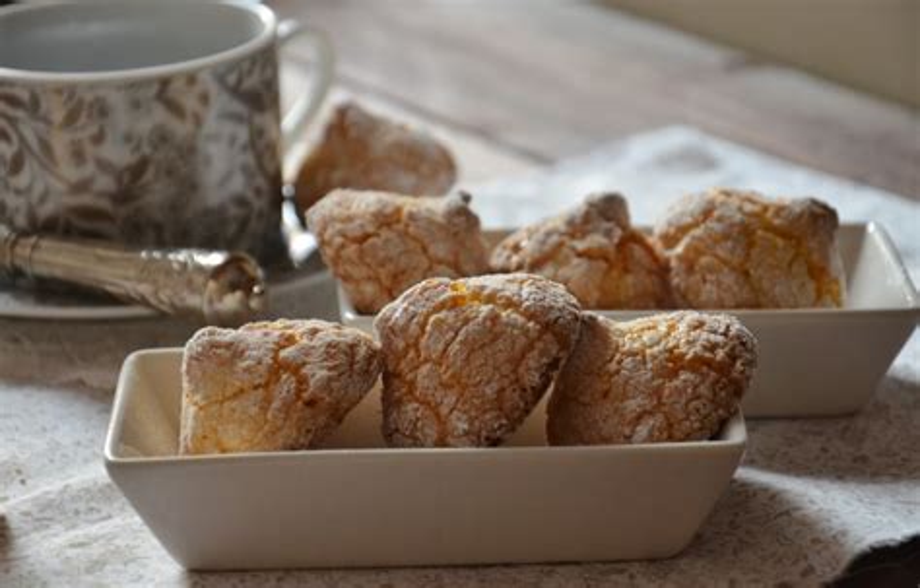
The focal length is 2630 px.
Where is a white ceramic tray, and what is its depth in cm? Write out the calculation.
Position in the image: (402, 490)
Opposite edges: (111, 472), (711, 507)
Size in pixels = √((711 − 111)² + (507 − 472)²) = 601 px
Physical size ≈ 14.8 cm
Depth = focal length × physical size ÷ size in pixels = 2630 × 14.8 ÷ 601 = 64.8 cm
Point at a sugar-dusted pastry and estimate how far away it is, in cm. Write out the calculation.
Position in the image: (470, 358)
Opposite edges: (383, 414), (571, 295)
Size in pixels = √((571 − 383)² + (414 − 295)²) = 222 px
Physical size ≈ 5.5 cm
Depth = focal length × physical size ÷ size in pixels = 2630 × 5.5 ÷ 222 = 65.2 cm
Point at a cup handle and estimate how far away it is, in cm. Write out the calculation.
Position in the image: (317, 86)
Opposite edges: (286, 152), (311, 30)
Size in pixels = √((311 − 286)² + (152 − 30)²) = 125 px
Physical size ≈ 4.4 cm
Depth = focal length × physical size ÷ size in pixels = 2630 × 4.4 ÷ 125 = 92.6 cm
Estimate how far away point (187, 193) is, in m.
0.81
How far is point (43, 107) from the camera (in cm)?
78.9
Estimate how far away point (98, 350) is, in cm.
80.5
